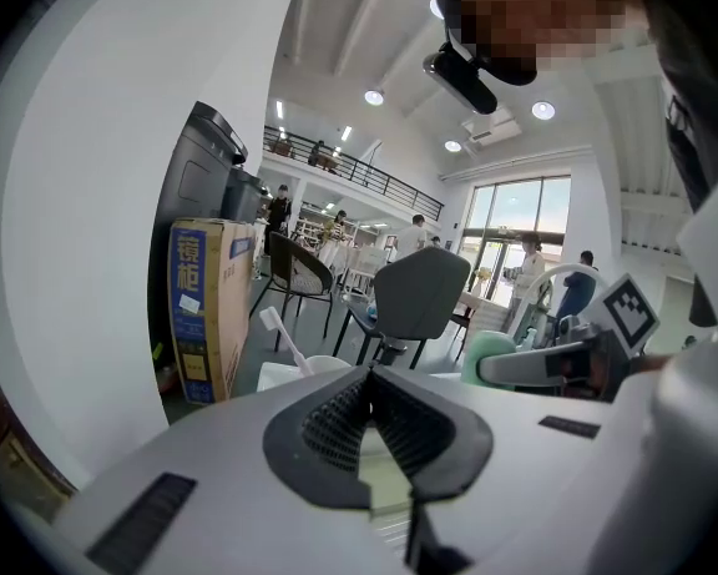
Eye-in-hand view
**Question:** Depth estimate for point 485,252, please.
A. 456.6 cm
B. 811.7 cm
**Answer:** A

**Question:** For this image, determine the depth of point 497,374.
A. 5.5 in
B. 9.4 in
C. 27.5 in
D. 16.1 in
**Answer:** A

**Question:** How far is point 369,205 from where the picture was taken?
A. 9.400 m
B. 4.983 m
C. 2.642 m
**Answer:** B

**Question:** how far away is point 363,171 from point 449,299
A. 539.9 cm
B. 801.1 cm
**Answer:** A

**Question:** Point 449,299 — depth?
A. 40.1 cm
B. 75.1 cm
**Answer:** B

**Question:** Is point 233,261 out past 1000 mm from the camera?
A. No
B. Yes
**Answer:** A

